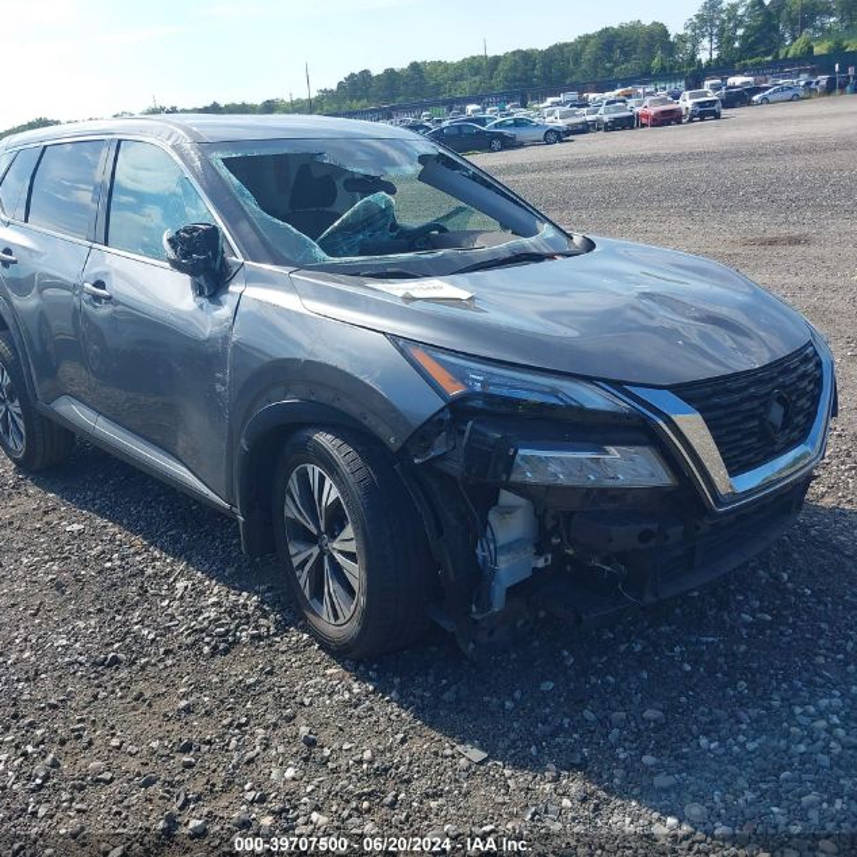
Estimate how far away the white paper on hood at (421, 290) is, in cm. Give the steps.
Edge pixels: (369, 286), (473, 296)
True size ≈ 38.9 cm
Size in the image = √((473 − 369)² + (296 − 286)²) = 104 px
Focal length ≈ 950 px
Depth = focal length × true size ÷ size in the image = 950 × 38.9 ÷ 104 = 355.3 cm
